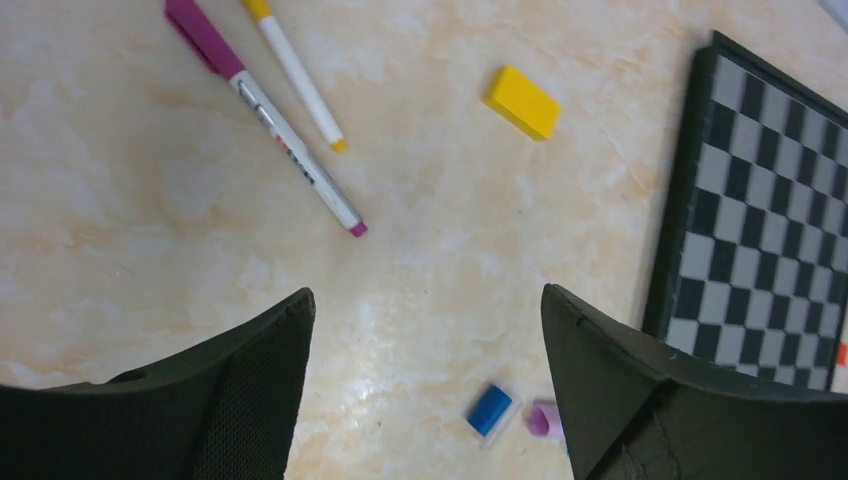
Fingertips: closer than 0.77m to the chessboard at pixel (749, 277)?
yes
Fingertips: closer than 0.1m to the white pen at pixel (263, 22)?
no
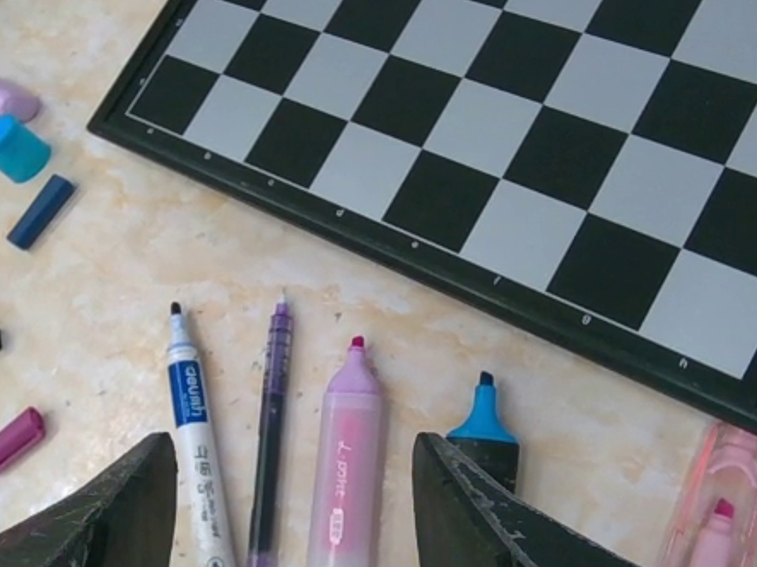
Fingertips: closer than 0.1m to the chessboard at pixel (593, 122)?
no
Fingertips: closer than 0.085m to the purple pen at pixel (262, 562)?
no
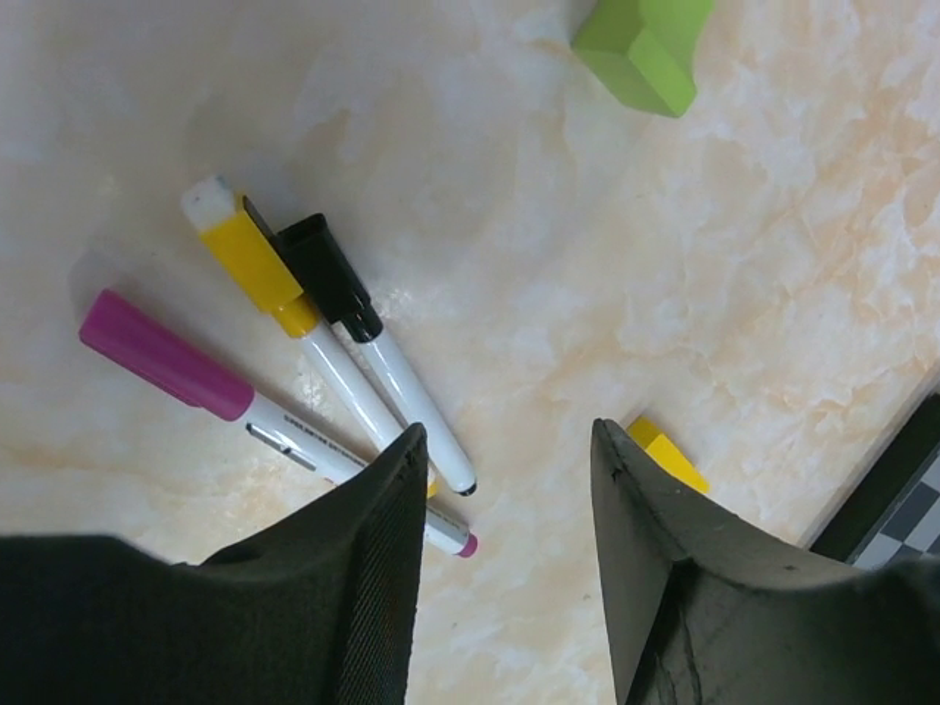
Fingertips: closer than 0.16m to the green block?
yes
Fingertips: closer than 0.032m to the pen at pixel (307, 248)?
no
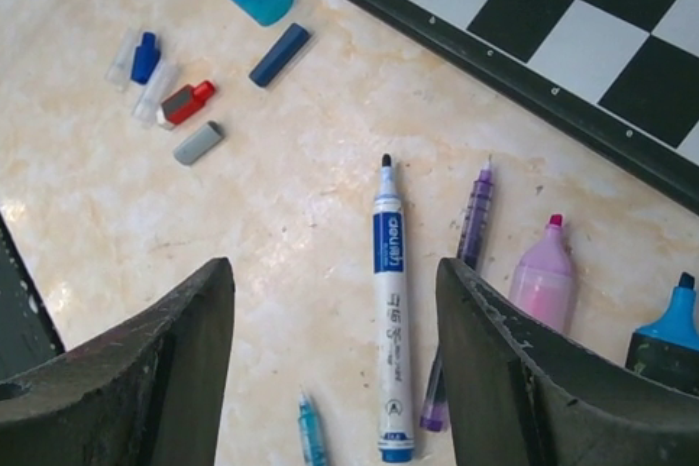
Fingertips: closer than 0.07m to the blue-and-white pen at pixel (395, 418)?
no
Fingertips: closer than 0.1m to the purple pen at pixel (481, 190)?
no
